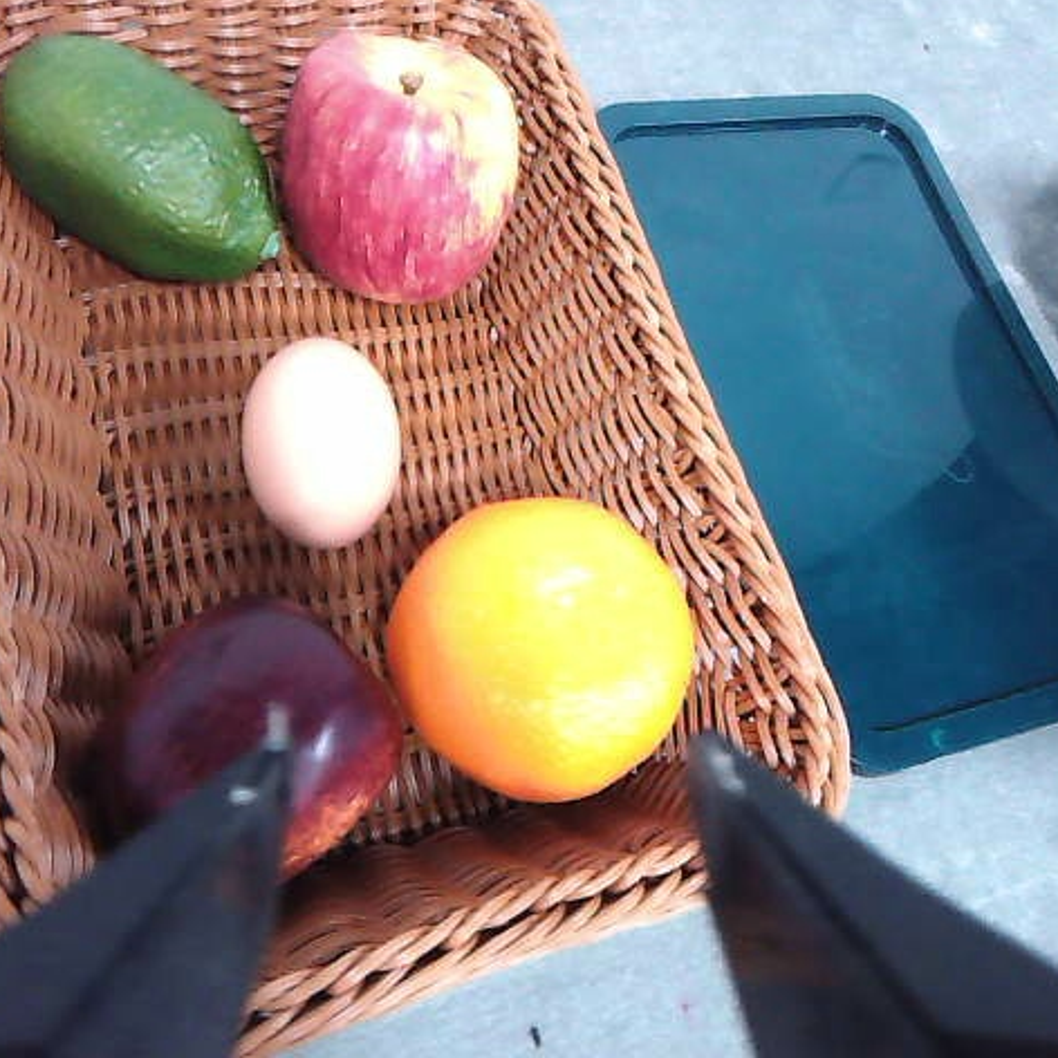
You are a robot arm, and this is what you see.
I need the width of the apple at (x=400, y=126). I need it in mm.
67 millimetres.
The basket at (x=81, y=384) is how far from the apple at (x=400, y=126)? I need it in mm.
116 millimetres.
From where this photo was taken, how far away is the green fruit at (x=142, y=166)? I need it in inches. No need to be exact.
11 inches.
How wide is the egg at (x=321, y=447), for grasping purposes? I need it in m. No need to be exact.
0.04 metres.
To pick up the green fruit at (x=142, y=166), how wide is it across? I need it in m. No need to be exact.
0.05 metres.
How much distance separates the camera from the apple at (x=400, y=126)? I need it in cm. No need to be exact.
28 centimetres.
